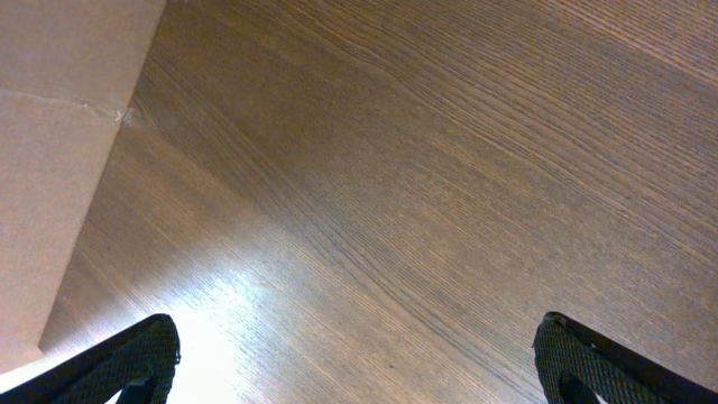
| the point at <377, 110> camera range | 330 millimetres |
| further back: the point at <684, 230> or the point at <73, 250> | The point at <73, 250> |
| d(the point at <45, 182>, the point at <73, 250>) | 125 millimetres |
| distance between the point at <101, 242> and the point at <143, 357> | 482 millimetres |
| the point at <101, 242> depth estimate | 467 millimetres |
